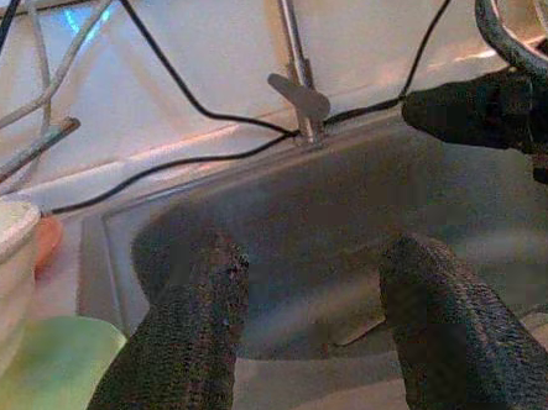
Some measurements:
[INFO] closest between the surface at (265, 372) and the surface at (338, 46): the surface at (265, 372)
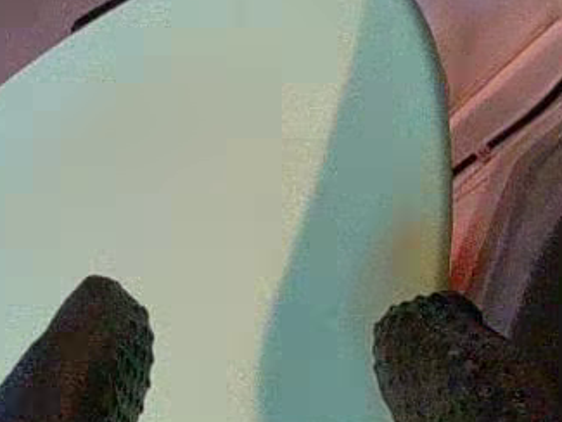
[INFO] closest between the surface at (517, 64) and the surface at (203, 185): the surface at (203, 185)
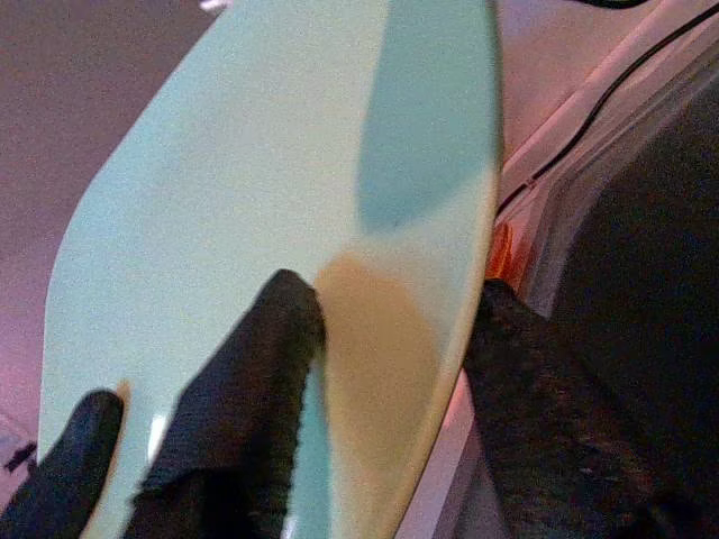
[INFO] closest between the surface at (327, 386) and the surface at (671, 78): the surface at (327, 386)
